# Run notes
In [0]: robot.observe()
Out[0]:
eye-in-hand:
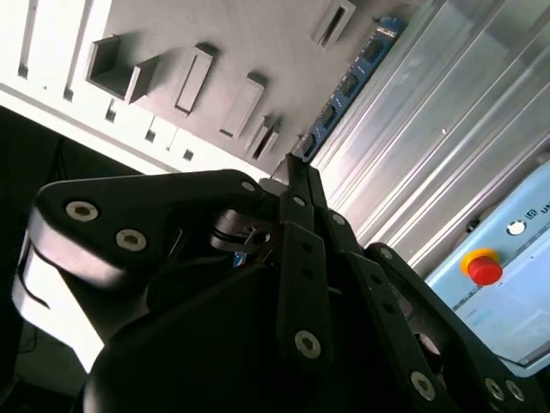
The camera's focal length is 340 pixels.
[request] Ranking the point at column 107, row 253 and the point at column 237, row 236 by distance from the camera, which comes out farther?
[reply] point at column 237, row 236
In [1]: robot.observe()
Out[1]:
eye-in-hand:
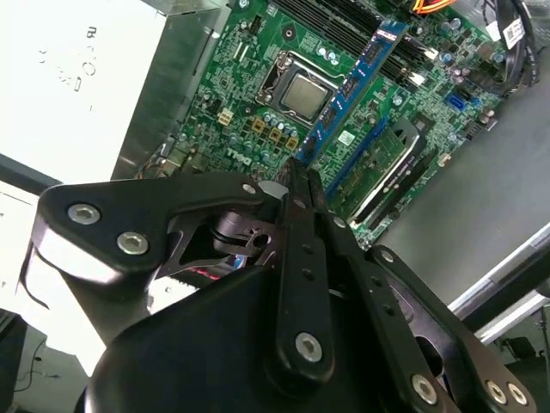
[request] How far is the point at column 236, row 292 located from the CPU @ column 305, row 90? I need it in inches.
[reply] 10.0
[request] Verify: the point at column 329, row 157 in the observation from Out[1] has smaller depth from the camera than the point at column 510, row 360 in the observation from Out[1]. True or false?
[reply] true
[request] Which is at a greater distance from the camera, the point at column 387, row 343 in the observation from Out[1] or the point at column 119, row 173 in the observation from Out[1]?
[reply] point at column 119, row 173 in the observation from Out[1]
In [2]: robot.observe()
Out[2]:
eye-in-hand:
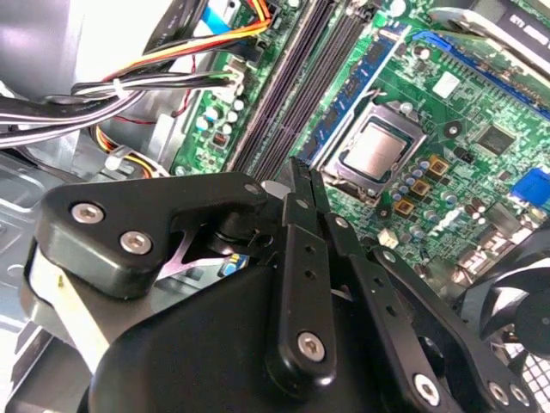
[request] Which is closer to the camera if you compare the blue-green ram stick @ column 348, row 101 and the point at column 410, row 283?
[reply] point at column 410, row 283
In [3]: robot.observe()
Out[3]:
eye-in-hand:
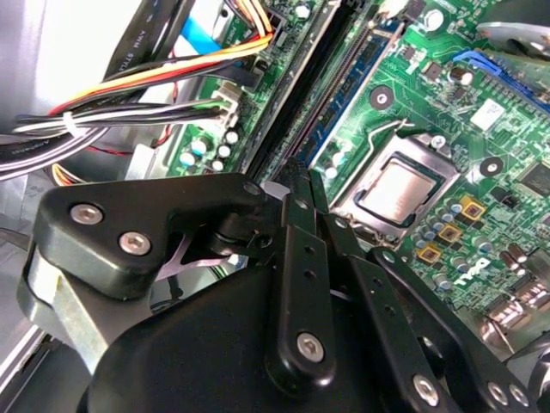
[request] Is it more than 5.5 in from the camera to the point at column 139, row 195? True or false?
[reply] false
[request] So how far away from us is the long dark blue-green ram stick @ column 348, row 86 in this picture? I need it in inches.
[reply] 6.4
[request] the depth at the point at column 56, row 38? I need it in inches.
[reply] 6.9
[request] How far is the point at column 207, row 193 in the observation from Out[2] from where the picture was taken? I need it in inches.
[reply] 4.0
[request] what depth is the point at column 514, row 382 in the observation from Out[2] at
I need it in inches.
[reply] 3.5
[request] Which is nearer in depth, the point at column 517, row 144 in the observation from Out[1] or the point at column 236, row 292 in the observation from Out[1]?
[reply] point at column 236, row 292 in the observation from Out[1]
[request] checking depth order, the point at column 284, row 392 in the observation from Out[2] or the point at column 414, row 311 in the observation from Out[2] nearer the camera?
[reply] point at column 284, row 392 in the observation from Out[2]
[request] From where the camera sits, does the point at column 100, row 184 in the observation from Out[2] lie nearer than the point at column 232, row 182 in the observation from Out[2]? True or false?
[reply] true
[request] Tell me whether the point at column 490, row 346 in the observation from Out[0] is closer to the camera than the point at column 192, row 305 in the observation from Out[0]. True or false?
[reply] false
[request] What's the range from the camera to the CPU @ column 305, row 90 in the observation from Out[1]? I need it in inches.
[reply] 11.9
